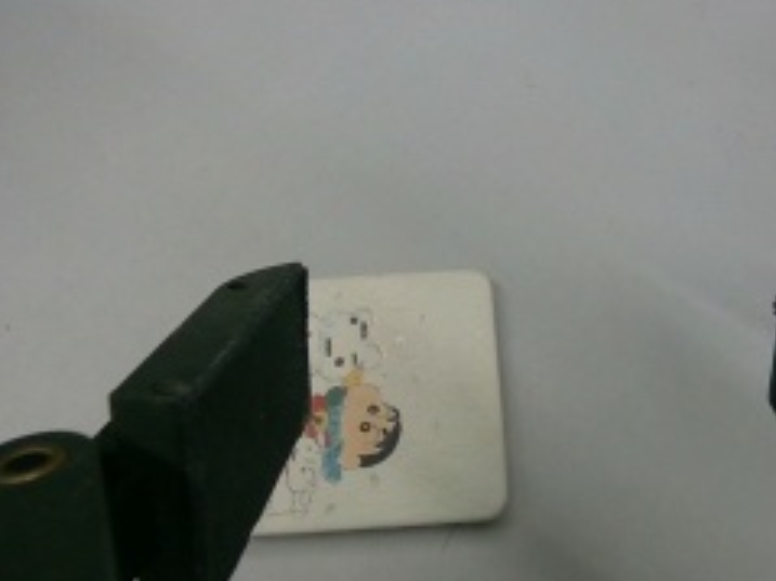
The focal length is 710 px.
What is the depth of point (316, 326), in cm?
16.1
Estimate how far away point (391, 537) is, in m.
0.14
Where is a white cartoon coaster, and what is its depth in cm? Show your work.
Location: (397, 462)
Endpoints: (367, 276), (383, 526)
Size in pixels = sqrt((383 - 367)^2 + (526 - 276)^2) = 251 px
Physical size ≈ 5.6 cm
Depth = focal length * physical size / size in pixels = 710 * 5.6 / 251 = 15.8 cm
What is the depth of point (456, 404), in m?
0.15
